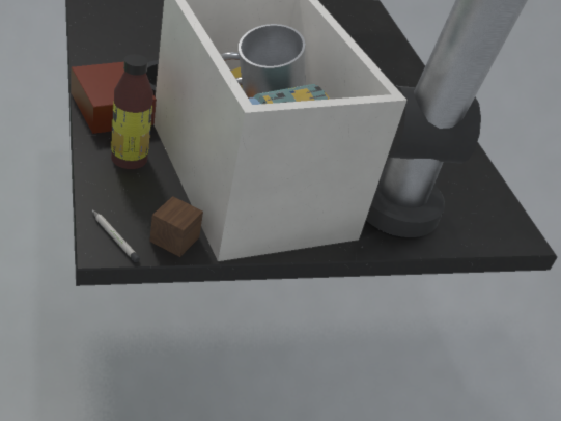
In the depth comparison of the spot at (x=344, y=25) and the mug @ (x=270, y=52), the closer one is the mug @ (x=270, y=52).
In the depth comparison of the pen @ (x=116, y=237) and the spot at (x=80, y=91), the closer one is the pen @ (x=116, y=237).
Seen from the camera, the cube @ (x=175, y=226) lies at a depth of 89.5 cm.
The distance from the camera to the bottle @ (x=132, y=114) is 97.5 cm.
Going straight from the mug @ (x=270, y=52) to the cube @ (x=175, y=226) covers 28.1 cm.
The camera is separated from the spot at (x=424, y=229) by 102.5 cm.
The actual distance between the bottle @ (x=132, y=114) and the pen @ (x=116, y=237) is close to 17.0 cm.
